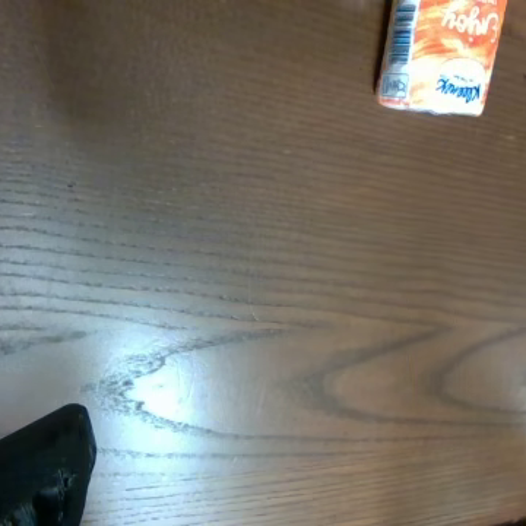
The gripper is lined up with the orange packet at (444, 31) once it moves 6 centimetres right and 7 centimetres up.
In camera coordinates, the orange packet at (444, 31) has a depth of 22 centimetres.
